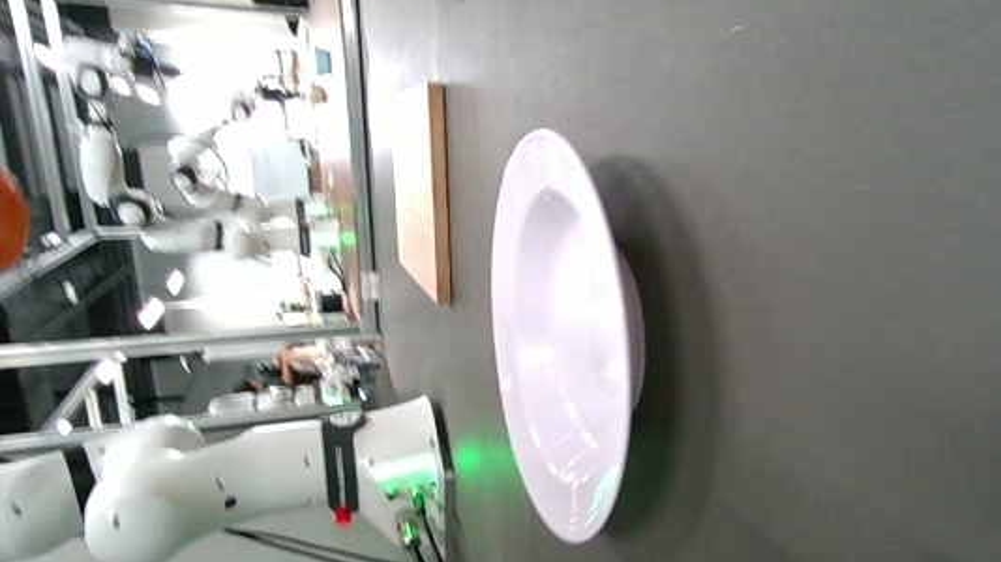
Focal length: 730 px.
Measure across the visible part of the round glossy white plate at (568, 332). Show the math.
Physical size ≈ 20.2 cm
Edges: (559, 135), (577, 543)
Apparent size = √((577 − 559)² + (543 − 135)²) = 408 px
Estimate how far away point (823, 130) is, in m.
0.227
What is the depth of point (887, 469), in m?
0.214
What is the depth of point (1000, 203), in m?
0.173
